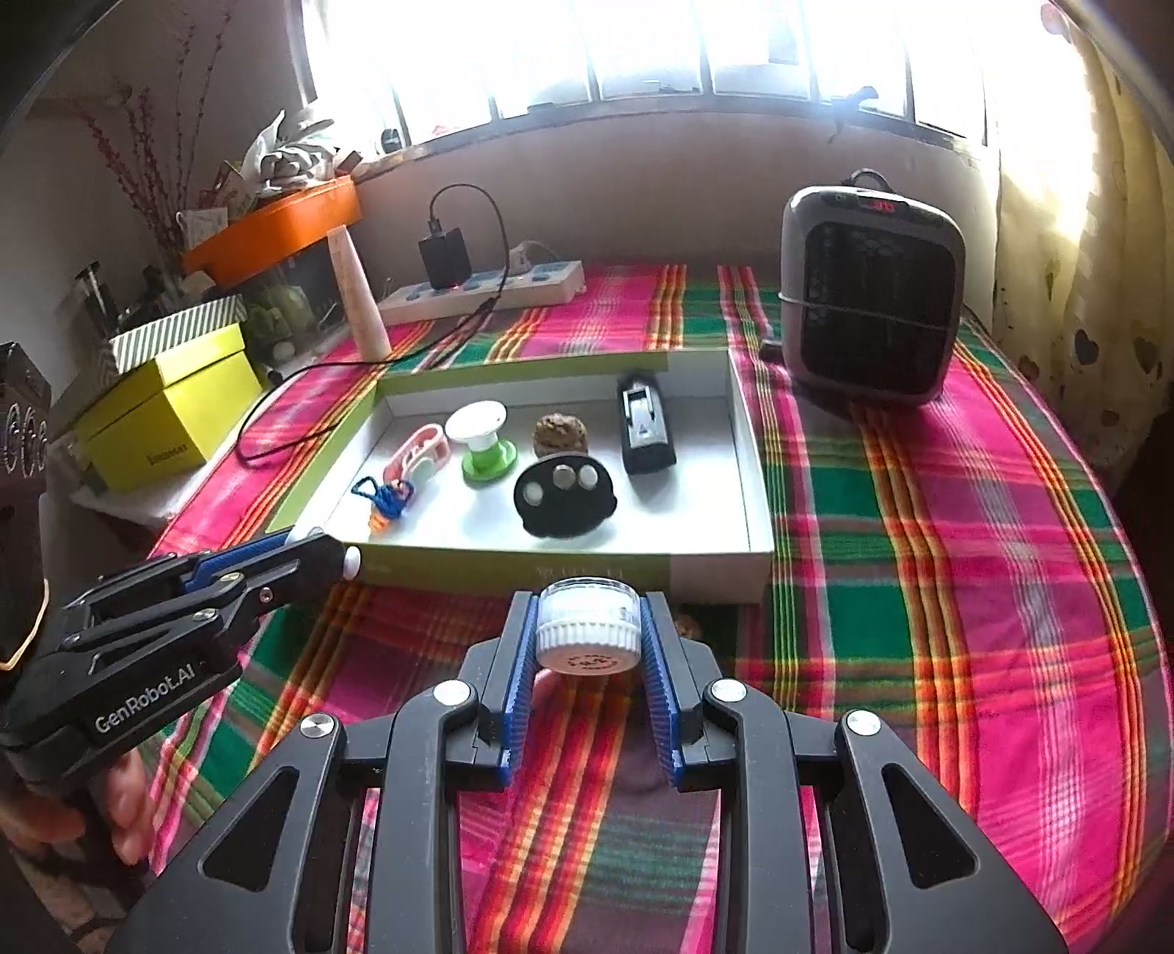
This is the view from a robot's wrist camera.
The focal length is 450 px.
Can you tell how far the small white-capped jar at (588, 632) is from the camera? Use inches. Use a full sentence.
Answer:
Relative to the camera, the small white-capped jar at (588, 632) sits at a depth of 4.0 inches.
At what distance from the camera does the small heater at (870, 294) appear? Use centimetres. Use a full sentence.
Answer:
The camera is separated from the small heater at (870, 294) by 20.0 centimetres.
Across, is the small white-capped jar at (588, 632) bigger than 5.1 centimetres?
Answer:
no
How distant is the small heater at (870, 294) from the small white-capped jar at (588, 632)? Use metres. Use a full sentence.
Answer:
The real-world distance between the small white-capped jar at (588, 632) and the small heater at (870, 294) is approximately 0.237 metres.
